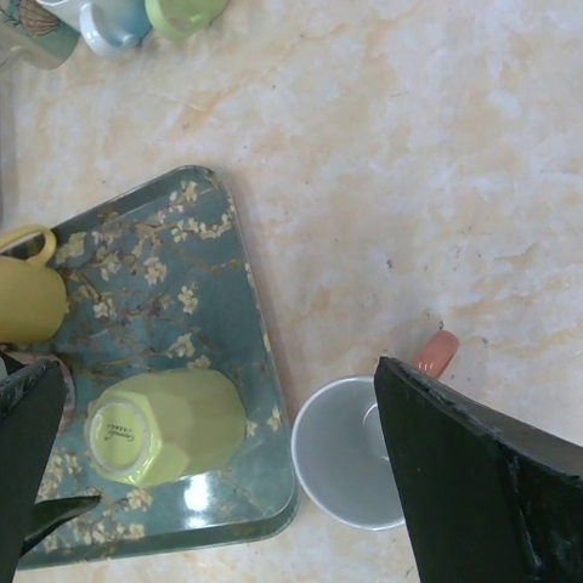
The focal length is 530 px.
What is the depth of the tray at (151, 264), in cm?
46.2
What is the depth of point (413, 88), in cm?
39.1
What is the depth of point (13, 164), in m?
0.573
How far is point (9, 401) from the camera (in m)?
0.111
